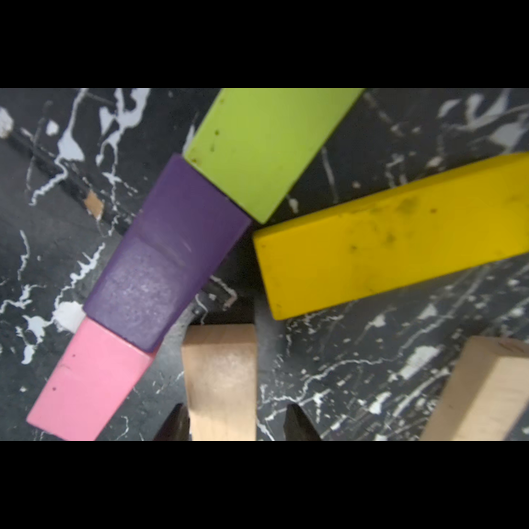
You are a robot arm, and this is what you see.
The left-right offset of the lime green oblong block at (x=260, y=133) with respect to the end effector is 0.5 centimetres to the right.
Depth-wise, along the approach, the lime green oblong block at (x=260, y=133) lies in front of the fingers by 1.4 centimetres.
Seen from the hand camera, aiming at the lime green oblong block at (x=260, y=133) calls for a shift up.
